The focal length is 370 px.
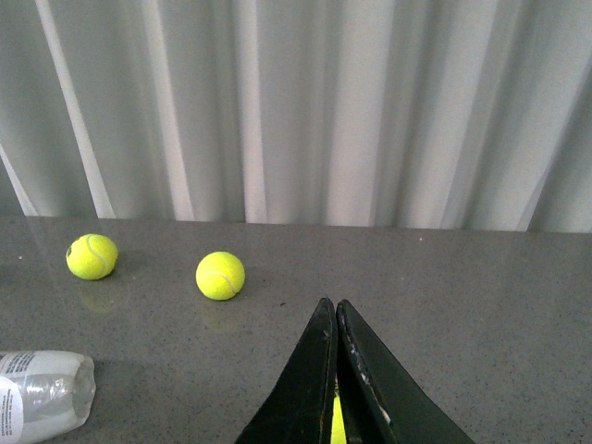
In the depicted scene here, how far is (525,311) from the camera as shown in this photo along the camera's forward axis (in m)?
0.522

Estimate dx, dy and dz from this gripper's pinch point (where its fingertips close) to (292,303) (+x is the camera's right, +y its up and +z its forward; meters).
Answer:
(-0.013, -0.087, 0.423)

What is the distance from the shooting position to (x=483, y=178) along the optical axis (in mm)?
712

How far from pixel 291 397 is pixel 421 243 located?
2.129ft

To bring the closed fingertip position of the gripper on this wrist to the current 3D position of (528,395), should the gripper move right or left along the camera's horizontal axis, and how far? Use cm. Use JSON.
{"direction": "right", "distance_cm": 24.9}

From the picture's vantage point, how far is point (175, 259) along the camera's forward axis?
2.006ft

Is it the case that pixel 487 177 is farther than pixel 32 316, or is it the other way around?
pixel 487 177

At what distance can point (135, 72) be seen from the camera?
61.1 centimetres

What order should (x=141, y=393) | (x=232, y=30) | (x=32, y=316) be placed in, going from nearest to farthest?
1. (x=141, y=393)
2. (x=32, y=316)
3. (x=232, y=30)

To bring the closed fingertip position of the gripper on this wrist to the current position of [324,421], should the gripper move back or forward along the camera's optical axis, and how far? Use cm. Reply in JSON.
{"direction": "back", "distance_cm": 3.7}

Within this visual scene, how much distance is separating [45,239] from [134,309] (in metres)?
0.285

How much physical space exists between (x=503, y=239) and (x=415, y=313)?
30.7cm

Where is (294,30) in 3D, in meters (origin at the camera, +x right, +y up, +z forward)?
(-0.003, 0.298, 0.558)

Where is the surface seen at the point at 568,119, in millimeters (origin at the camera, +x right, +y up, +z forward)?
(456, 179, 612)

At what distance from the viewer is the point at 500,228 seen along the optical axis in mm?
742

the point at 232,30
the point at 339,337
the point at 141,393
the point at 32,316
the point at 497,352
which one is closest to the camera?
the point at 339,337

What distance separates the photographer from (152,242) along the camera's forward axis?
0.652 m

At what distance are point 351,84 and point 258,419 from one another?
603 mm

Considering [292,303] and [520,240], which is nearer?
[292,303]

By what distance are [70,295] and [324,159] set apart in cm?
46.8

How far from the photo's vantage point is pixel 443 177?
67.8 cm

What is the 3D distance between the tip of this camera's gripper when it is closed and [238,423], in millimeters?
326

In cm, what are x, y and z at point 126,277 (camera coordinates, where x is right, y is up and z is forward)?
(-26.2, -7.9, 56.5)

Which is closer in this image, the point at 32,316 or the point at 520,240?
the point at 32,316

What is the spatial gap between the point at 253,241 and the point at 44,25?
451 mm

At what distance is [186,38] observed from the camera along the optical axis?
1.821ft

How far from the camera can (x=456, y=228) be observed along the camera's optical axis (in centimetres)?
76.1
